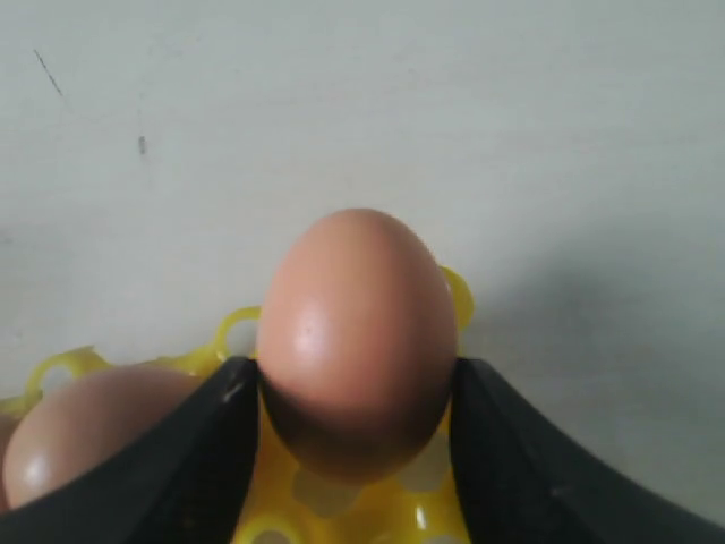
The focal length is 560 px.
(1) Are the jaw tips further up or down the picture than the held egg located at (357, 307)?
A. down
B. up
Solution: A.
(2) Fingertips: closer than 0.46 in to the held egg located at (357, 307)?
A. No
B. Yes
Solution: A.
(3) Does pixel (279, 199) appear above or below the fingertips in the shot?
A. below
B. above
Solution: B.
